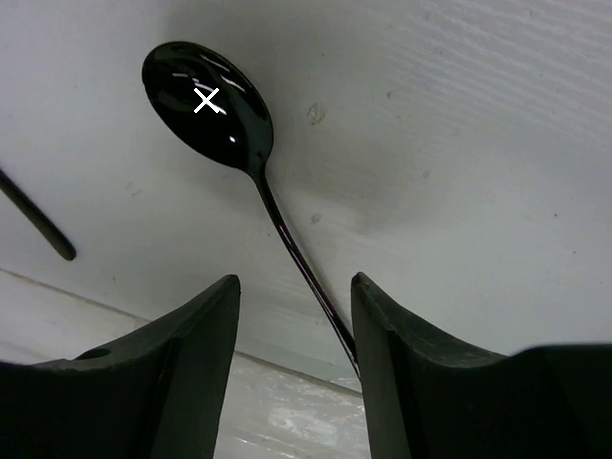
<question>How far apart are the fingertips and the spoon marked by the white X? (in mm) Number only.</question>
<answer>73</answer>
